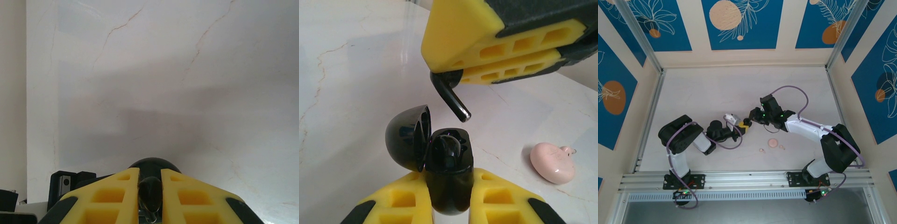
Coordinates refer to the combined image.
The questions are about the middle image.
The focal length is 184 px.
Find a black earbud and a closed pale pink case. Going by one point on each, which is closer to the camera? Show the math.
Black earbud: pixel (451, 97), depth ~ 8.3 cm
Closed pale pink case: pixel (552, 162), depth ~ 19.6 cm
Comparison: 8.3 < 19.6
Answer: black earbud
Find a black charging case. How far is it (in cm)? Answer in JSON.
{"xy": [447, 196], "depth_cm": 7.4}
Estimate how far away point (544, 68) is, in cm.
9.7
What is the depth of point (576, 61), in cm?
9.5
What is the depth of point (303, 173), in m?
0.14
